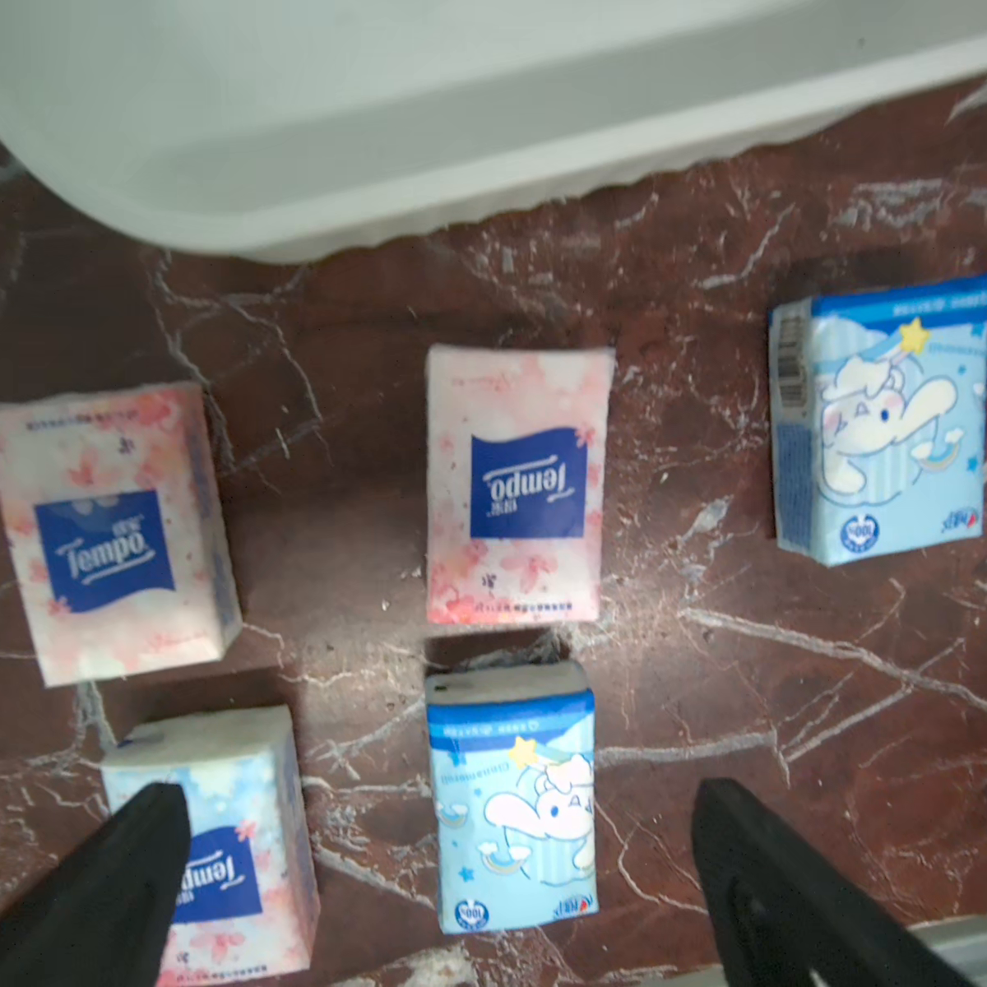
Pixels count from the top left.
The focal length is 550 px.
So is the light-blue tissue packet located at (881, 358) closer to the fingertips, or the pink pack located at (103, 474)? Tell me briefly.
The pink pack is the closer one.
